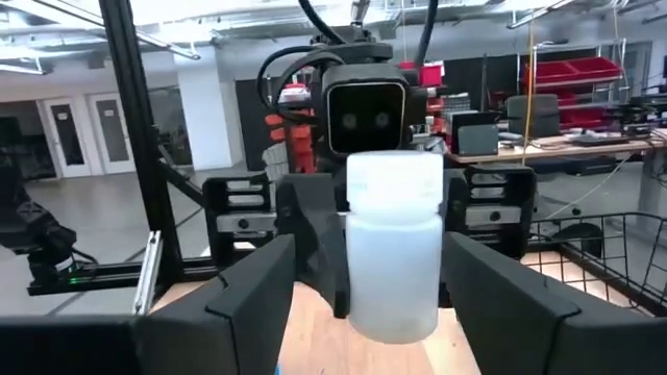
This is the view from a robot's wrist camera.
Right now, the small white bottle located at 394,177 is 2.4 centimetres from the gripper tips.
